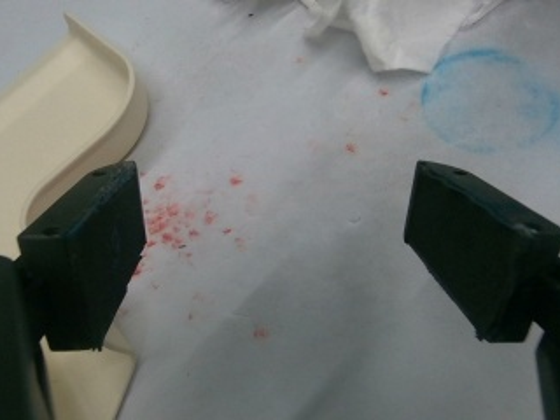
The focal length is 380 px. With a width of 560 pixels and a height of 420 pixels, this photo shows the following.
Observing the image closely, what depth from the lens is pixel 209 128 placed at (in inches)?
6.39

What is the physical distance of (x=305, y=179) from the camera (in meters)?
0.143

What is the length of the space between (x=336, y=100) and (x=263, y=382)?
0.110 meters

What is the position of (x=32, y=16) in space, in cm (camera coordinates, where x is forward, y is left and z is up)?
(23.0, 15.8, 12.3)

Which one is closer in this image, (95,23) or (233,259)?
(233,259)

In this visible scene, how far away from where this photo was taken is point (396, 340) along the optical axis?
0.114 m

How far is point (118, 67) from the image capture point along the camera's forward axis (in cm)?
17.5

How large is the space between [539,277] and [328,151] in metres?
0.088

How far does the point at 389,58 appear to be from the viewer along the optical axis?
0.162 m

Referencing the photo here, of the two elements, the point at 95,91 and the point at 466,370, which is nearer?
the point at 466,370

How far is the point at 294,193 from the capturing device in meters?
0.141

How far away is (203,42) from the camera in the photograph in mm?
188

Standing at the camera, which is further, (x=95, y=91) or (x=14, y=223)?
(x=95, y=91)

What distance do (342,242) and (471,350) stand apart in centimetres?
4.8

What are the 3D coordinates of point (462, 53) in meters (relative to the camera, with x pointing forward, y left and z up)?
(0.157, -0.073, 0.063)

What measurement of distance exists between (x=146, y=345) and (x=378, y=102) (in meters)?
0.125

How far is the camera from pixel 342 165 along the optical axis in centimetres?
14.3

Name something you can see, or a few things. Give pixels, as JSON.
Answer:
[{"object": "faint blue ring", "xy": [490, 98]}]
